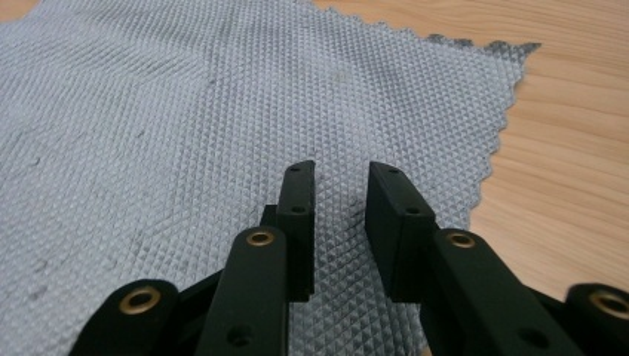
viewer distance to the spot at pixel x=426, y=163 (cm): 13.8
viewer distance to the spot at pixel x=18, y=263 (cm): 12.5
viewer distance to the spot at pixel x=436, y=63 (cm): 17.3
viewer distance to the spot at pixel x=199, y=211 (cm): 12.7
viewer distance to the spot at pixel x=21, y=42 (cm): 20.0
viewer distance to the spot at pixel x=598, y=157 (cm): 13.8
